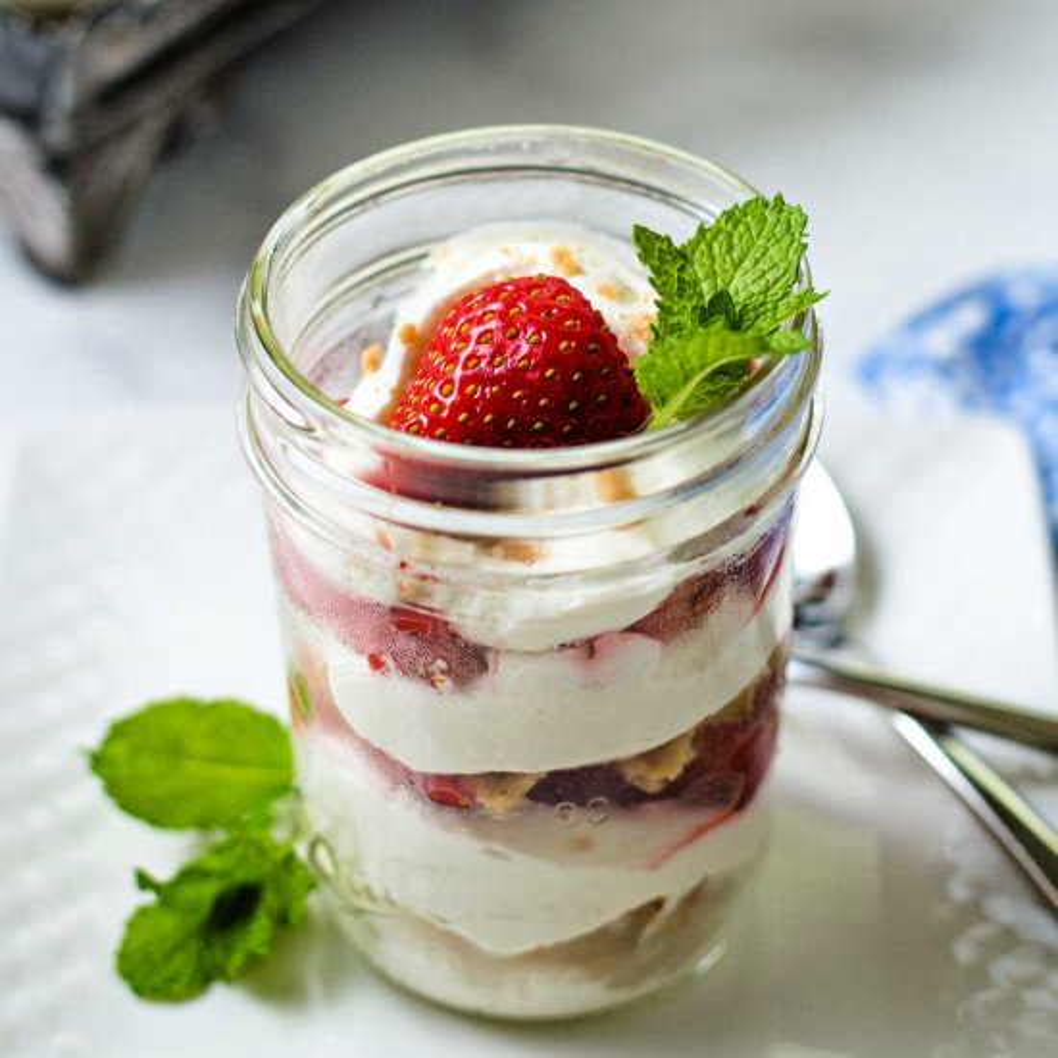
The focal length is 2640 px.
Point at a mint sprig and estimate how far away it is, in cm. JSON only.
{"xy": [229, 864], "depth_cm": 38.0}
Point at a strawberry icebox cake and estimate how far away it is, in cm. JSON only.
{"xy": [537, 697], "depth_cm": 31.7}
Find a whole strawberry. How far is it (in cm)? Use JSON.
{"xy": [522, 372], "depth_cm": 31.6}
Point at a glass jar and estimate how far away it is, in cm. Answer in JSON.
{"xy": [516, 604], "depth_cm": 31.0}
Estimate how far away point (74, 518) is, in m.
0.444
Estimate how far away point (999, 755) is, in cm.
40.7
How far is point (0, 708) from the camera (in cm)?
41.2
